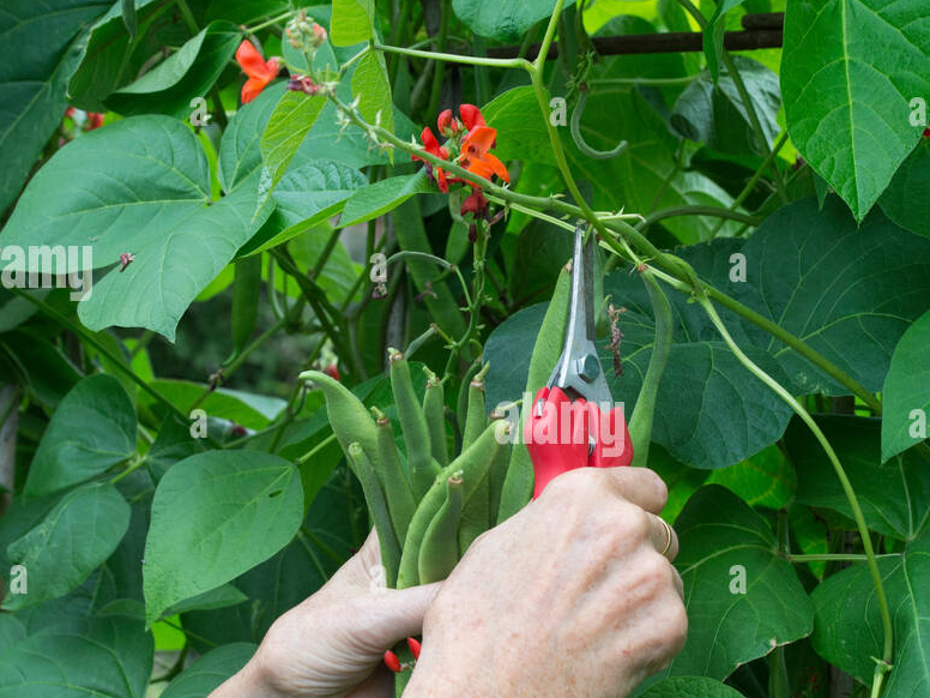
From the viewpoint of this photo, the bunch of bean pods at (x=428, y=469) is 27 inches away.
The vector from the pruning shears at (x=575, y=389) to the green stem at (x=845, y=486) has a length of 5 inches.
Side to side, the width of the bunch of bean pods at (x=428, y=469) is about 3 inches.
